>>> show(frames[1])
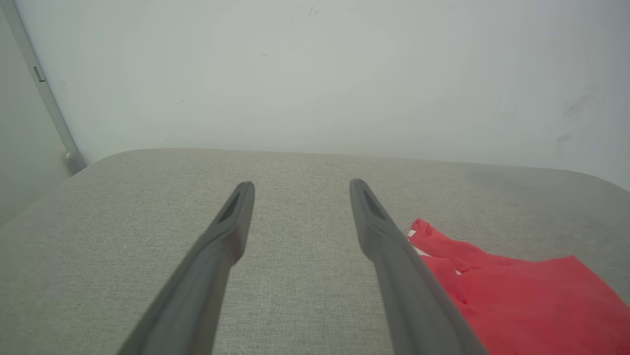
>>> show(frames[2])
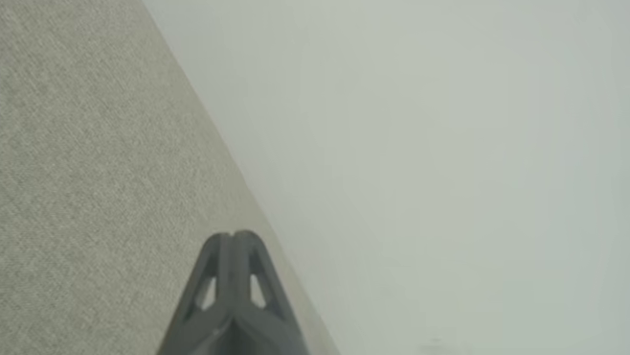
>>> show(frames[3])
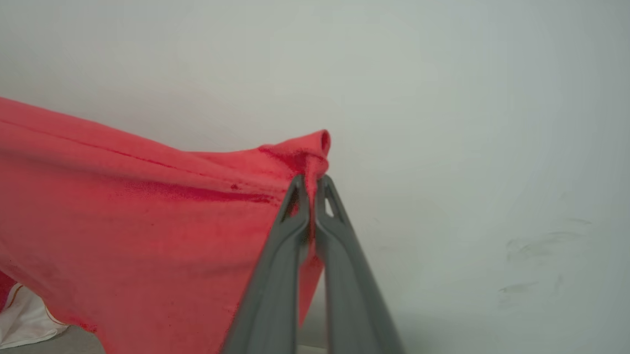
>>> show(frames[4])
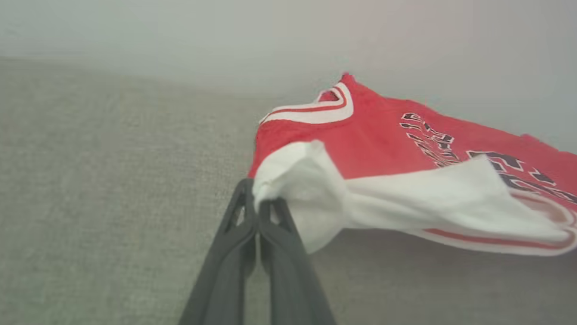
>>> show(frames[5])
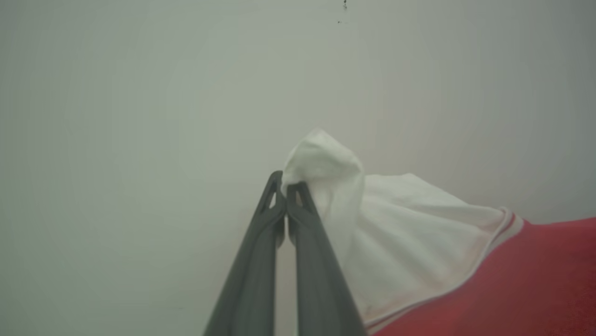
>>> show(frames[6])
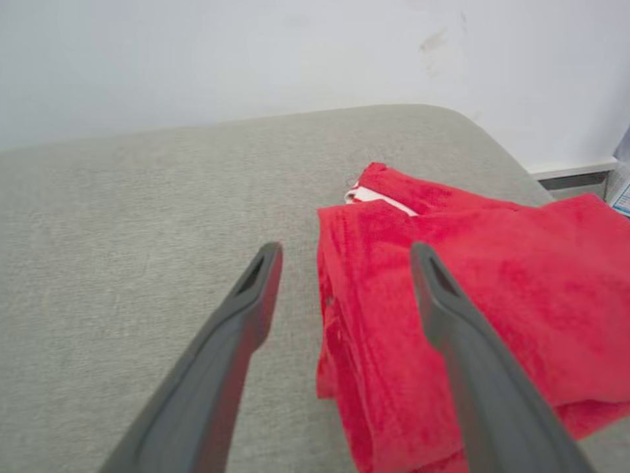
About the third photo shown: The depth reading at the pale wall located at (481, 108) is 0.269m.
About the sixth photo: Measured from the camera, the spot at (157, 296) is 0.202m away.
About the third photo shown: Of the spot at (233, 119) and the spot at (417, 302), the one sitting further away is the spot at (417, 302).
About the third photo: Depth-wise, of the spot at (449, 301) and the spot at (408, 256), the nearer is the spot at (408, 256).
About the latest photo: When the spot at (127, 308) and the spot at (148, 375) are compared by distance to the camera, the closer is the spot at (148, 375).
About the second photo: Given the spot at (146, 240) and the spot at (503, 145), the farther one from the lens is the spot at (503, 145).
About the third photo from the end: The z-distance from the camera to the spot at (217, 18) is 0.391m.
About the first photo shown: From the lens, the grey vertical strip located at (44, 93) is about 0.588m away.
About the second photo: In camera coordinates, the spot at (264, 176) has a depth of 0.690m.
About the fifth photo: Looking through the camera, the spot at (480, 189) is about 0.301m away.
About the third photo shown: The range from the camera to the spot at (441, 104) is 0.268m.
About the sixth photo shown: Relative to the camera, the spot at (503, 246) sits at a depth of 0.185m.
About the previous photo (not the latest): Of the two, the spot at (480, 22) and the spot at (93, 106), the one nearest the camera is the spot at (93, 106).
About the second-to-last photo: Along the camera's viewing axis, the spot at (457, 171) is 0.291m out.
